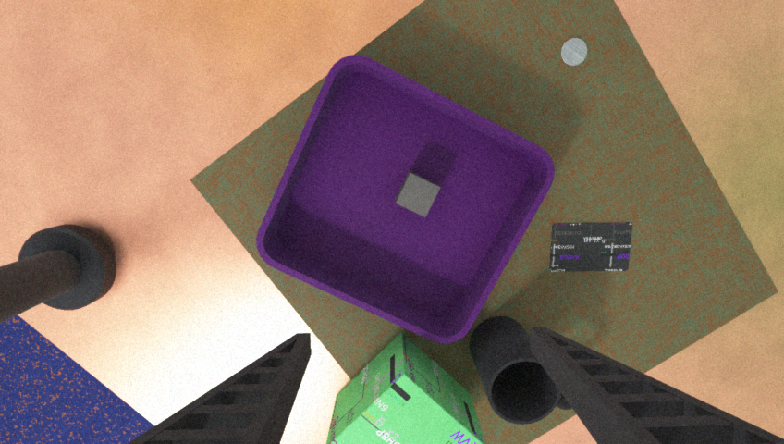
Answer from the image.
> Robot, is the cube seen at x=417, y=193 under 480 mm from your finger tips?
Yes
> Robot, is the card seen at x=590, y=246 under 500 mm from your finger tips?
Yes
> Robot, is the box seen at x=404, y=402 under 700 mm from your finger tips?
Yes
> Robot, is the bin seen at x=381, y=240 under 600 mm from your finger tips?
Yes
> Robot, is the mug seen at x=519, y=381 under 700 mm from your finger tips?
Yes
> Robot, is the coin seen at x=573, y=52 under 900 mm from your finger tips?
Yes
